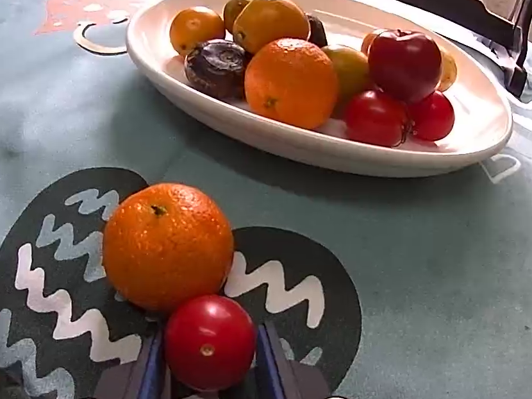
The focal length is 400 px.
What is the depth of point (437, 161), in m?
0.143
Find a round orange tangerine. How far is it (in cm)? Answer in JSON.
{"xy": [167, 244], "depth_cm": 11.7}
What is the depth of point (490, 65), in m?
0.315
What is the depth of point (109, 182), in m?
0.172
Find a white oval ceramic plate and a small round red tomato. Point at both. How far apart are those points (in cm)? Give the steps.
White oval ceramic plate: pixel (320, 147), depth ≈ 14.4 cm
Small round red tomato: pixel (211, 344), depth ≈ 10.3 cm
Difference across the image ≈ 7.5 cm
Depth difference = 14.4 − 10.3 = 4.1 cm
Distance = √(difference across the image² + depth difference²) = √(7.5² + 4.1²) = 8.5 cm
